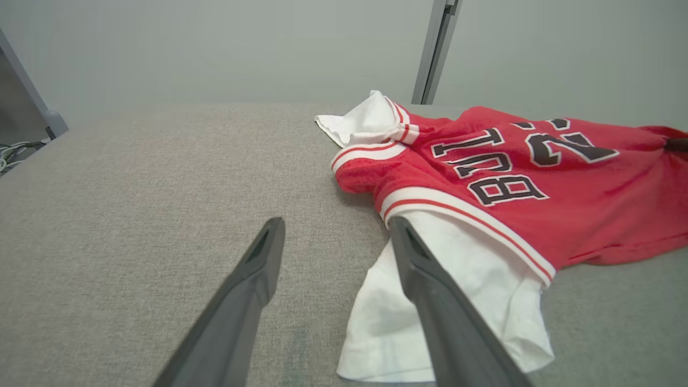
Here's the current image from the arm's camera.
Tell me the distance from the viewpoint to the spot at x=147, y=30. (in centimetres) The range from the camera to the spot at x=147, y=30 is 55.9 cm.
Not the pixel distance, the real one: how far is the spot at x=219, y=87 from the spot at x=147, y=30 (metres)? As the crow flies, the spot at x=219, y=87 to the spot at x=147, y=30 is 0.180 m.
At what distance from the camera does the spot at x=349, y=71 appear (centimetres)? The distance between the lens and the spot at x=349, y=71 is 65.7 cm.
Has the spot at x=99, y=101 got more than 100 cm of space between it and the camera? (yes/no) no
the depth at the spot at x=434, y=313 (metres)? In camera coordinates, the spot at x=434, y=313 has a depth of 0.065 m.
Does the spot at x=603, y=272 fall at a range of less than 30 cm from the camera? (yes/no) yes
